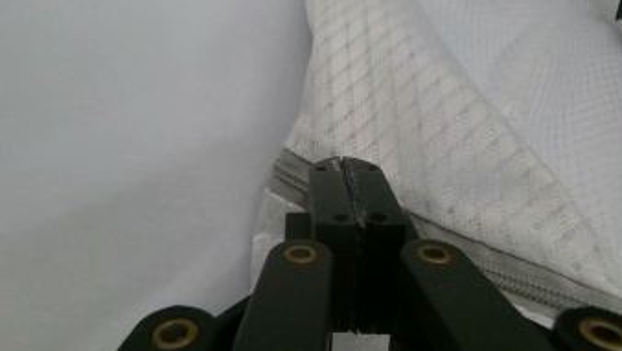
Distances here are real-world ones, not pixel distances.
<question>Report the point-to-point distance between pixel (181, 96) and pixel (188, 57). A rough figure will do.</question>
<answer>16 mm</answer>
<question>Give the depth of pixel (181, 96) relative to the camera. A rough figure will do.</question>
<answer>136 mm</answer>
<question>How much further from the lens than pixel (470, 272) is pixel (299, 85)? A rough figure will do.</question>
<answer>92 mm</answer>
<question>How much farther from the camera is pixel (613, 184) than pixel (188, 57)? A rough figure will do.</question>
<answer>93 mm</answer>
<question>I'm trying to figure out if pixel (484, 11) or pixel (346, 217) is closer to the camera. Which?</question>
<answer>pixel (346, 217)</answer>
<question>Give an estimate of the distance between pixel (346, 217) and pixel (484, 11). A rough figure will do.</question>
<answer>211 mm</answer>
<question>I need the actual distance from pixel (470, 272) to pixel (299, 85), not the on-screen one. A rough figure will do.</question>
<answer>112 mm</answer>
